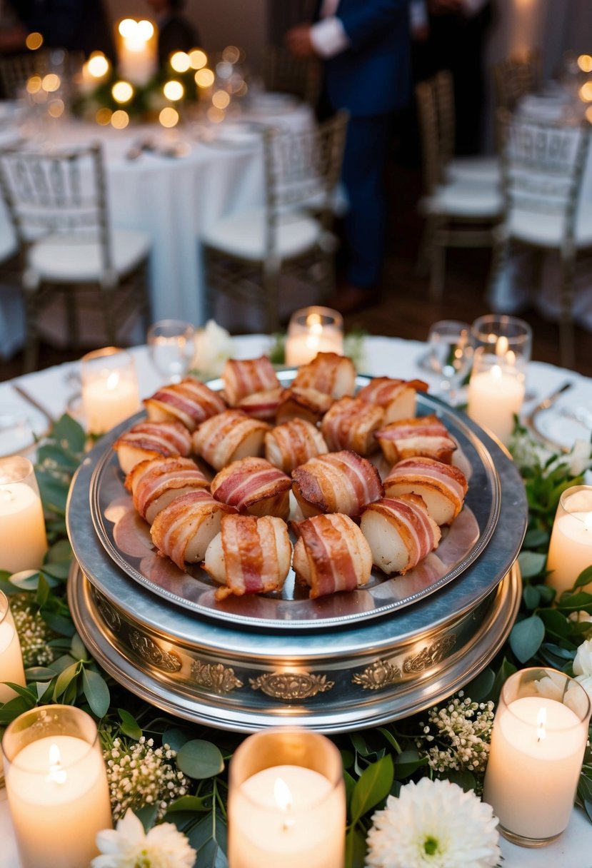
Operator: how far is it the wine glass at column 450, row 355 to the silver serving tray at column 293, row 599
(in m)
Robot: 0.497 metres
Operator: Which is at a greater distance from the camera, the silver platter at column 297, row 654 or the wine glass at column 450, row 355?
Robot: the wine glass
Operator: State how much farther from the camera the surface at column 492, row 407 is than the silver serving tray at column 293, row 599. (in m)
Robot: 0.305 metres
